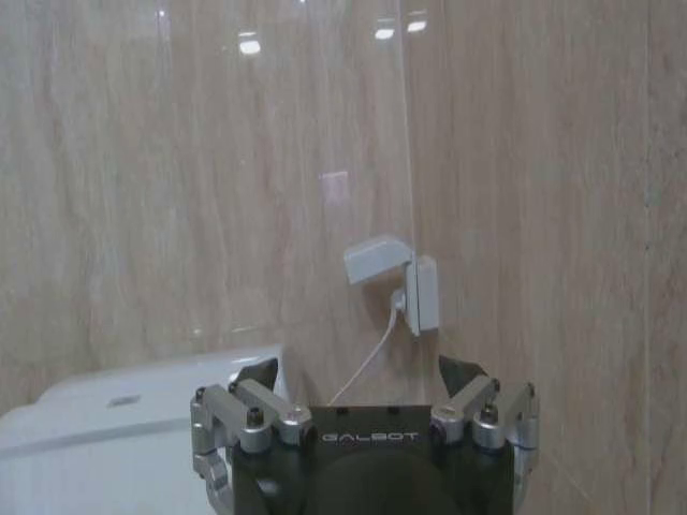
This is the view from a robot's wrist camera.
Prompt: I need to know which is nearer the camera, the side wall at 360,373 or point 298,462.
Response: That's point 298,462.

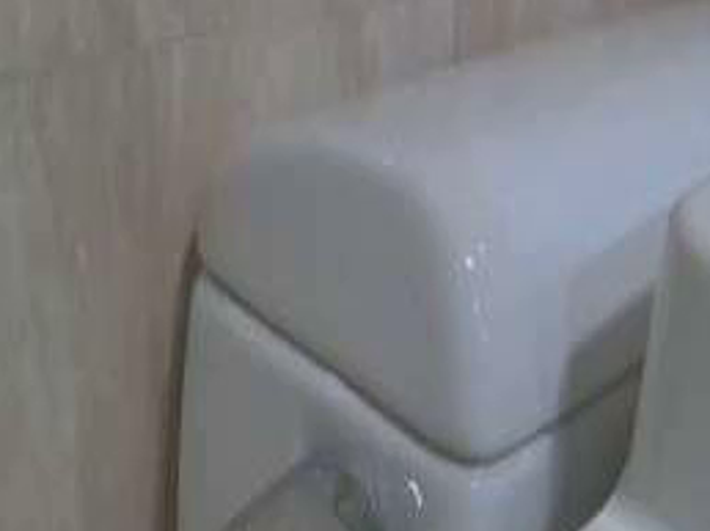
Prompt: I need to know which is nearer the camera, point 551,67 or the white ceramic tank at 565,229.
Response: That's the white ceramic tank at 565,229.

